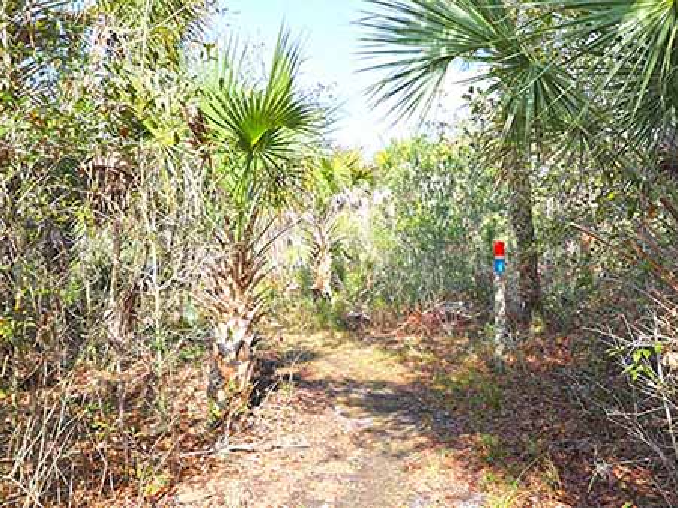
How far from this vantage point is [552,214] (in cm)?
683

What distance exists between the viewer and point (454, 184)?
353 inches

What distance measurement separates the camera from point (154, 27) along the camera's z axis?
11.1 feet

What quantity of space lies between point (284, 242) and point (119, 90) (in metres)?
8.02

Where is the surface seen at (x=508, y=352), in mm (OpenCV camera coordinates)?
(2217, 1286, 6491)

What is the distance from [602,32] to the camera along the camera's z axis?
2.54m

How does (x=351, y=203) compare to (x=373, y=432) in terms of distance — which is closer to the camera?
(x=373, y=432)

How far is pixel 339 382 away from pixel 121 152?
423 centimetres

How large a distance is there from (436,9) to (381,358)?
531 cm

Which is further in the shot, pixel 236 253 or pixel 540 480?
pixel 236 253

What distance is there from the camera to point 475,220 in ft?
29.2

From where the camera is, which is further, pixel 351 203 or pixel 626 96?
pixel 351 203

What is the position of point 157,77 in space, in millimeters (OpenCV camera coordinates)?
(-1172, -1138, 3222)

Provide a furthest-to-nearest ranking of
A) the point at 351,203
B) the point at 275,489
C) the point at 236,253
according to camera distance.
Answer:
the point at 351,203 → the point at 236,253 → the point at 275,489

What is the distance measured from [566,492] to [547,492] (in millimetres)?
120

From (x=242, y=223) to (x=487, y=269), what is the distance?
229 inches

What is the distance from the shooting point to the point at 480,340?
7578 millimetres

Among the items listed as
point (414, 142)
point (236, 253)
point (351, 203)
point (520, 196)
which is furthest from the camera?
point (351, 203)

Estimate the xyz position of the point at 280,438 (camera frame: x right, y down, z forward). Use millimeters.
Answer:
(-536, 1684, 4563)

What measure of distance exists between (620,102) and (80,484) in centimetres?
445

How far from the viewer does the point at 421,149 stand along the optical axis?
9379 mm

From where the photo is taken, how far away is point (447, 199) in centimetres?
905

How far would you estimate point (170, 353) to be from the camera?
3.60 metres
